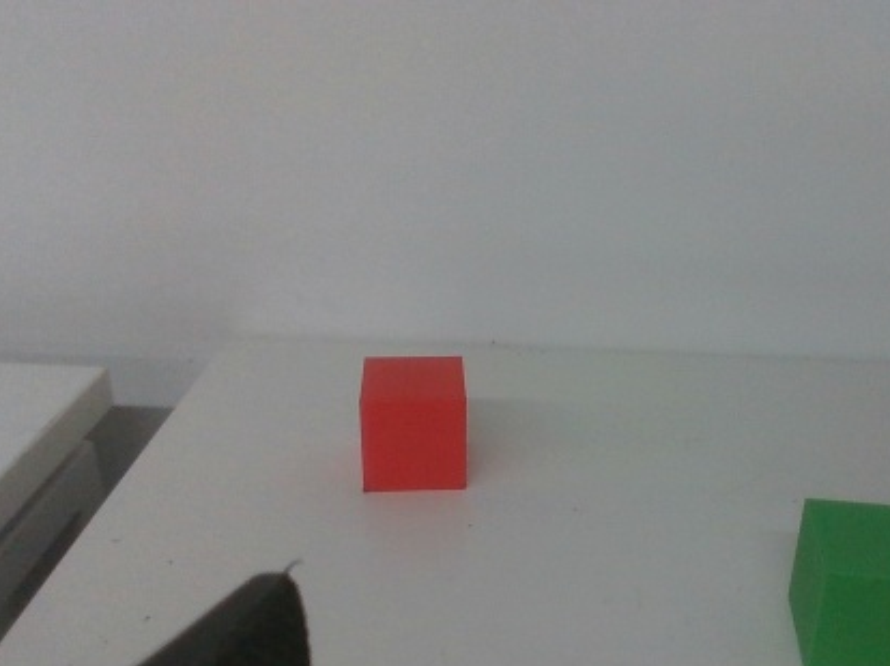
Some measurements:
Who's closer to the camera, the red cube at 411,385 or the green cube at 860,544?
green cube
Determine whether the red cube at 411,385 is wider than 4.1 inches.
No.
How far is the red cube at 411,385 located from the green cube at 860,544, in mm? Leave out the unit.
227
